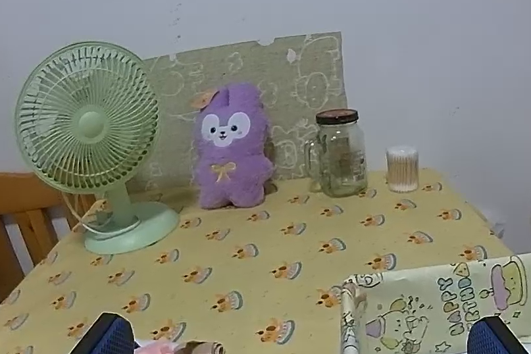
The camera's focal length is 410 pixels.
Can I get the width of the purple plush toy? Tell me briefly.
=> Around 0.121m, I'd say.
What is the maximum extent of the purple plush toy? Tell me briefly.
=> 0.223m.
